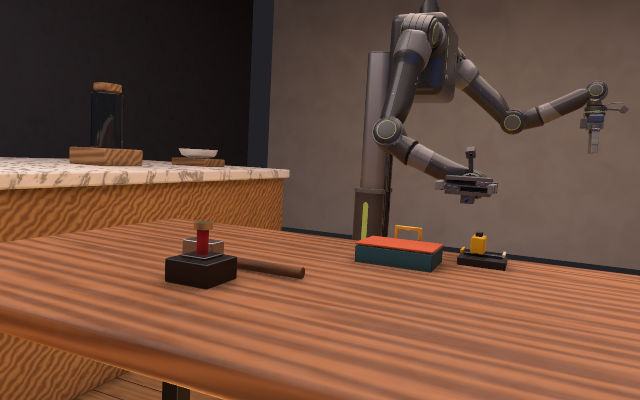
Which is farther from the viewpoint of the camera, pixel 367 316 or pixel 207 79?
pixel 207 79

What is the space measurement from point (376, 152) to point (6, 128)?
3.128 m

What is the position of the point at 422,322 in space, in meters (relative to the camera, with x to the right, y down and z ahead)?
(0.155, 0.185, 0.732)

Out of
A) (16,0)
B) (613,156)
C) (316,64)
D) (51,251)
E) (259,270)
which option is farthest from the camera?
(316,64)

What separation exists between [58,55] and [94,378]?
290.3 cm

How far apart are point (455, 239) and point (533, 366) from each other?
18.507 feet

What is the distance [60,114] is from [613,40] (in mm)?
5544

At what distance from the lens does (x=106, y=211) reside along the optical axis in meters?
2.055

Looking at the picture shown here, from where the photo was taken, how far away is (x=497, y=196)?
5807 millimetres

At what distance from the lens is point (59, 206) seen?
1850mm

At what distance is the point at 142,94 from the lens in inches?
187.48

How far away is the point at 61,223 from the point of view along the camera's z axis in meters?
1.864

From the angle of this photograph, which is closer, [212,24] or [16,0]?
[16,0]

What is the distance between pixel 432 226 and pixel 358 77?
2187 millimetres

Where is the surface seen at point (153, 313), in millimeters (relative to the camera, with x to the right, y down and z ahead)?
(-244, 166, 709)

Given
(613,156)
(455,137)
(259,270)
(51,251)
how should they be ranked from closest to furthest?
1. (259,270)
2. (51,251)
3. (613,156)
4. (455,137)

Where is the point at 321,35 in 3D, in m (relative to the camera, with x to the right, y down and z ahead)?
(0.021, -2.248, 6.608)

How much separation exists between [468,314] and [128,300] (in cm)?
54.3

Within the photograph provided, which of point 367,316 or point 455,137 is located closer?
point 367,316

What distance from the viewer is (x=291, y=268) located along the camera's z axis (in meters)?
0.949

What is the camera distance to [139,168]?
2.414 meters

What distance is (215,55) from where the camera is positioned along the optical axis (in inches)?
226.65

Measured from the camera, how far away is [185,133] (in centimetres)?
538.7
